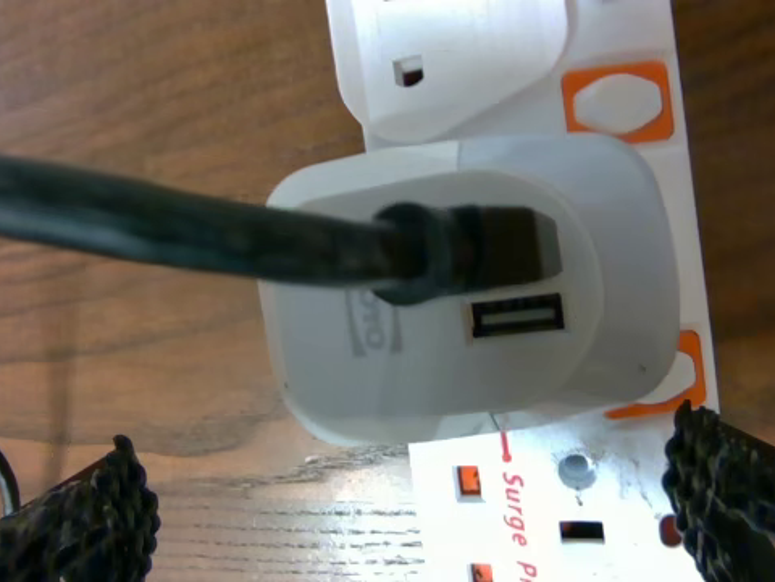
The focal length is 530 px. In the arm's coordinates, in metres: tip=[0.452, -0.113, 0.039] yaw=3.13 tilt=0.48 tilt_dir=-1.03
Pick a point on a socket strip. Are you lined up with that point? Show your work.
Socket strip: at (544, 508)
Spot straight below the gripper: (418, 442)
Gap right in the picture ≈ 0.028 m
Gap up in the picture ≈ -0.012 m
Picture right, in the arm's axes = (cos(yaw), sin(yaw)) = (cos(3.13), sin(3.13)) = (-1.000, 0.012)
Picture up, in the arm's axes = (-sin(yaw), cos(yaw)) = (-0.012, -1.000)
Move = gap right × picture right + gap up × picture up = 0.028 × (-1.000, 0.012) + (-0.012) × (-0.012, -1.000) = (-0.028, 0.012) m
Goal = tip + move = (0.452, -0.113) + (-0.028, 0.012) = (0.424, -0.101) m
Distance to move = √((-0.028)² + 0.012²) = 0.030 m
Lined up (within 0.02 m)? 0.030 ≥ 0.02, so no
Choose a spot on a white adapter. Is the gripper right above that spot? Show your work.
White adapter: at (397, 374)
Spot straight below the gripper: (418, 442)
Gap right in the picture ≈ 0.005 m, ignoring height (the point only appears left of the landing spot because of the viewpoint)
Gap up in the picture ≈ 0.022 m
Picture right, in the arm's axes = (cos(yaw), sin(yaw)) = (cos(3.13), sin(3.13)) = (-1.000, 0.012)
Picture up, in the arm's axes = (-sin(yaw), cos(yaw)) = (-0.012, -1.000)
Move = gap right × picture right + gap up × picture up = 0.005 × (-1.000, 0.012) + 0.022 × (-0.012, -1.000) = (-0.005, -0.022) m
Goal = tip + move = (0.452, -0.113) + (-0.005, -0.022) = (0.447, -0.135) m
Distance to move = √((-0.005)² + (-0.022)²) = 0.023 m
Lined up (within 0.02 m)? 0.023 ≥ 0.02, so no
